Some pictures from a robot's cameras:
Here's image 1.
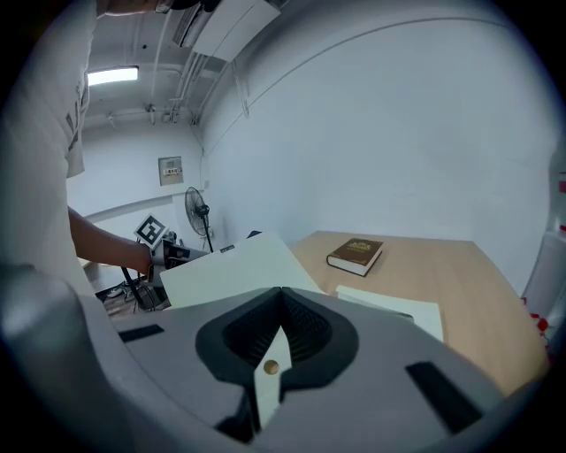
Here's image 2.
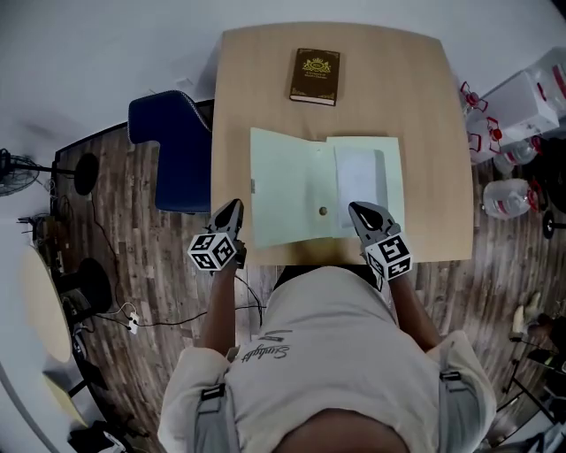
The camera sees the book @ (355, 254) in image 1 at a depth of 464mm.
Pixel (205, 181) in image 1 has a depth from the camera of 2469mm.
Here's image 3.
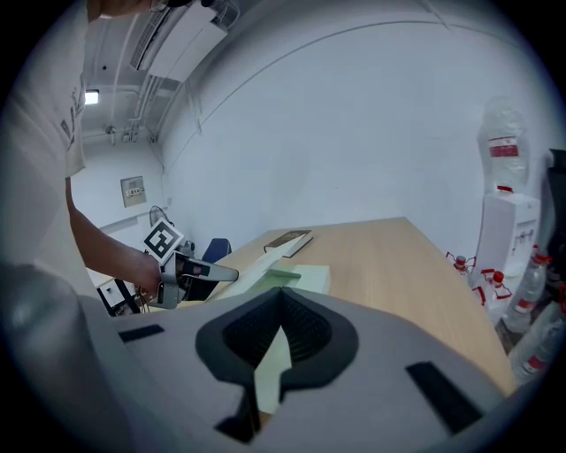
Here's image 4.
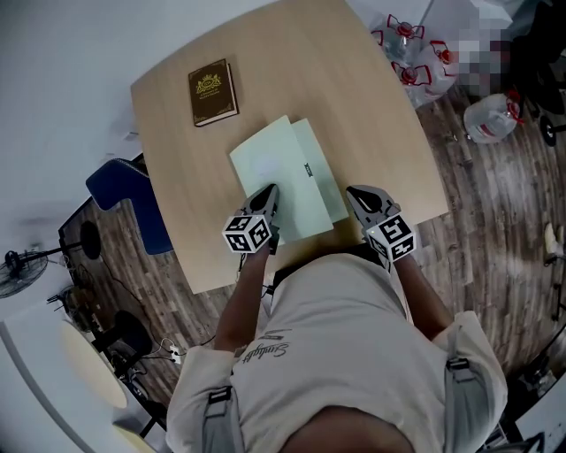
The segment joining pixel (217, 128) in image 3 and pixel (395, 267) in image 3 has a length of 1723mm.
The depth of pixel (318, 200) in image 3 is 879mm.
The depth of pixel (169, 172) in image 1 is 2020mm.
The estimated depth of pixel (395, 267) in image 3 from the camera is 305mm.
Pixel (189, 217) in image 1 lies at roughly 1989mm from the camera.
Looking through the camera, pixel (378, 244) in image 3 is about 451mm away.
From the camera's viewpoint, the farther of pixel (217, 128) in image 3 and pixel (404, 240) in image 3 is pixel (217, 128) in image 3.
